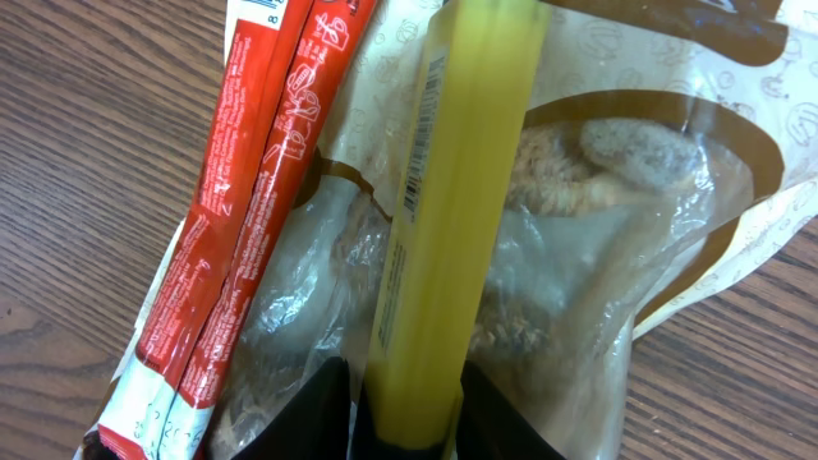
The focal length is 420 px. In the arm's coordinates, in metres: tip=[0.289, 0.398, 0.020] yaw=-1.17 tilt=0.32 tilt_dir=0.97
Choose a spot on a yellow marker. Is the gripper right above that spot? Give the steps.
Yellow marker: at (487, 32)
Where the gripper would land: (404, 380)
Error right in the image ≈ 0.016 m
Error up in the image ≈ 0.068 m
Image right, in the arm's axes = (cos(yaw), sin(yaw)) = (cos(-1.17), sin(-1.17)) = (0.390, -0.921)
Image up, in the arm's axes = (-sin(yaw), cos(yaw)) = (0.921, 0.390)
Move = error right × image right + error up × image up = 0.016 × (0.390, -0.921) + 0.068 × (0.921, 0.390) = (0.069, 0.012) m
Goal = tip + move = (0.289, 0.398) + (0.069, 0.012) = (0.358, 0.410) m
Length of the move = √(0.069² + 0.012²) = 0.070 m
Lined up (within 0.02 m)? 0.070 ≥ 0.02, so no
